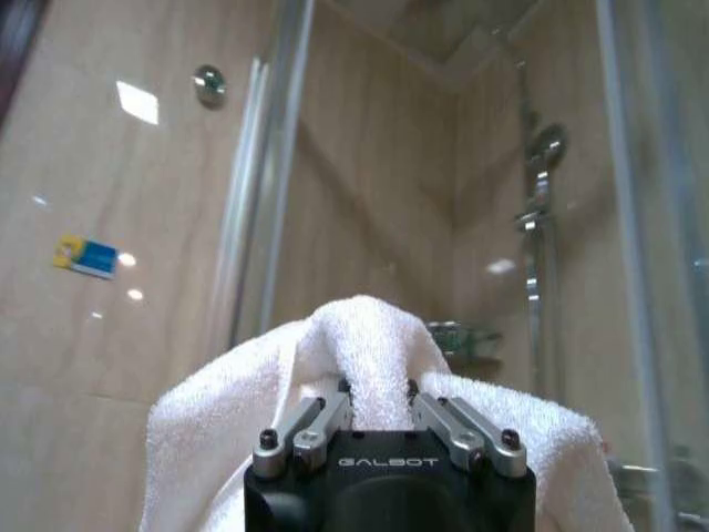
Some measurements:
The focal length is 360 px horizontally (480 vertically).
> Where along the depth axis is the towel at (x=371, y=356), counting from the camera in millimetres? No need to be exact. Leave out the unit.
206
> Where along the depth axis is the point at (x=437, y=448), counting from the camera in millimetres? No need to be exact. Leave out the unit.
140
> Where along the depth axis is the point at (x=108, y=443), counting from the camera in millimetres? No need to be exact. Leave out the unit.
905
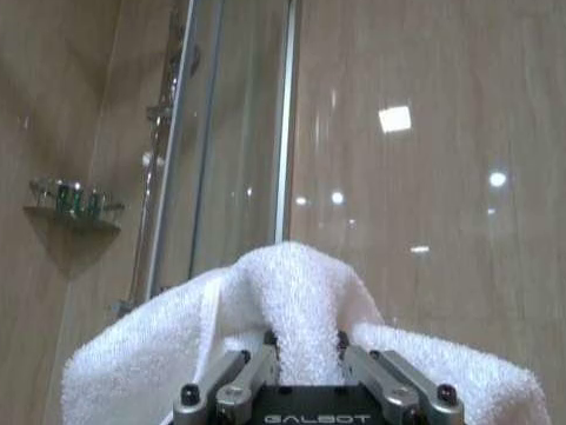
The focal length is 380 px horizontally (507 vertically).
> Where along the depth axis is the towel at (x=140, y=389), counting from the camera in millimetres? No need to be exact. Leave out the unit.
200
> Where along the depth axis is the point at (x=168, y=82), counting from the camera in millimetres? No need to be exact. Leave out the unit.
1530
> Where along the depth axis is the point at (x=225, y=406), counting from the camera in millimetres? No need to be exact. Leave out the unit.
128
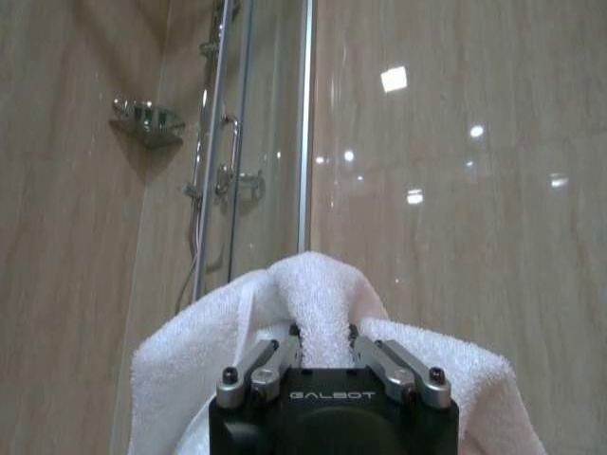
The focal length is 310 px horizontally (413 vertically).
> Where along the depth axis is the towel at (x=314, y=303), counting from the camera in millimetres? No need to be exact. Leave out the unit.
207
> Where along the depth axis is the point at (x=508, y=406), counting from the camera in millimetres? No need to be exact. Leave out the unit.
180
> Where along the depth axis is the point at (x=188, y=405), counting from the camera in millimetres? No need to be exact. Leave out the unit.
197
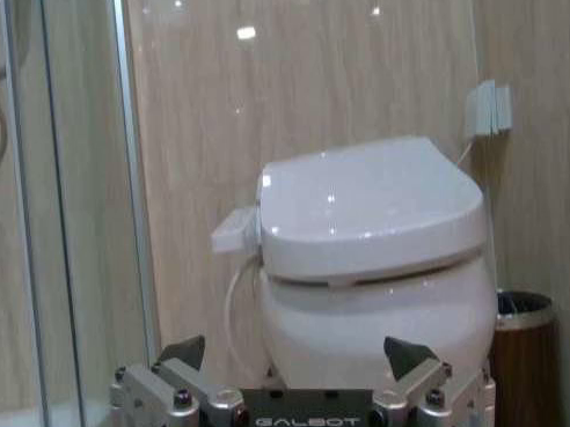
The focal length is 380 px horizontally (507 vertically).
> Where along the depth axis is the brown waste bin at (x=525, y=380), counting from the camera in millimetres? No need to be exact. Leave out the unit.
891
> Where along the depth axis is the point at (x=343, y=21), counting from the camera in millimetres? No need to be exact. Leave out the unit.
1256
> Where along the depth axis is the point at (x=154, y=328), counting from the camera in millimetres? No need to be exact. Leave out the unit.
1220
